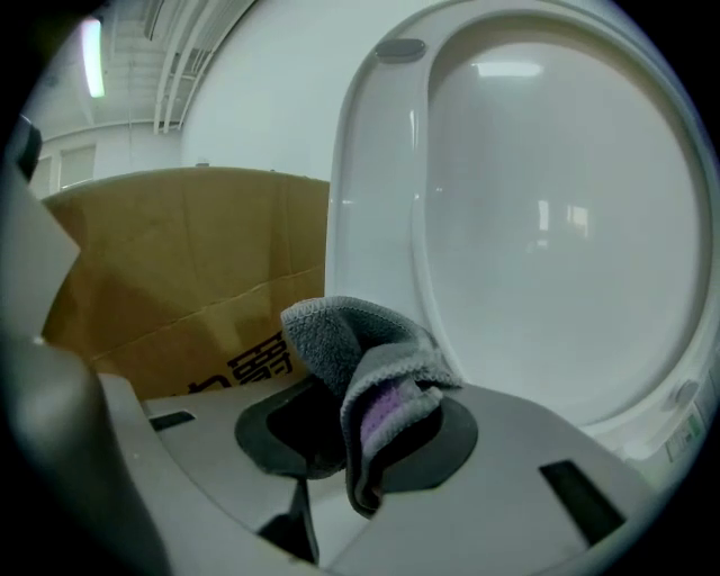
Locate the cloth and estimate the distance from the camera (cm). Don't guess: give "none" if it isn't shown. <336, 336>, 8 cm
